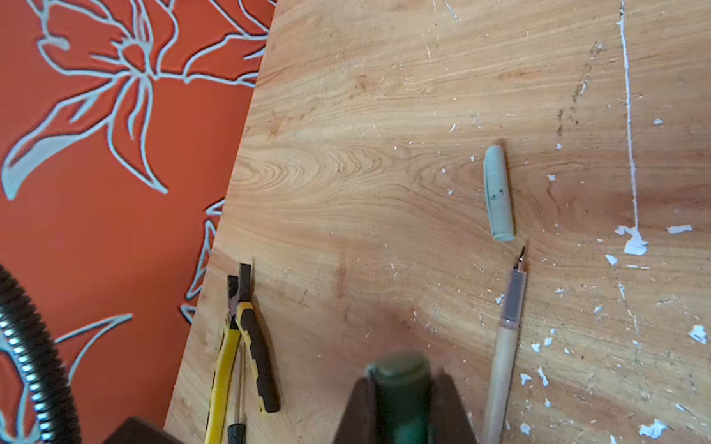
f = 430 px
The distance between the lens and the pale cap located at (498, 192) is 0.26 m.
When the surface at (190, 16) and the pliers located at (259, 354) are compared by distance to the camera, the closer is the pliers located at (259, 354).
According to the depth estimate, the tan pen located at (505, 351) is 0.25 m from the camera.
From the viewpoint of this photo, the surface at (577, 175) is 0.23 m away.
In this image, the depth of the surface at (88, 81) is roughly 0.59 m.
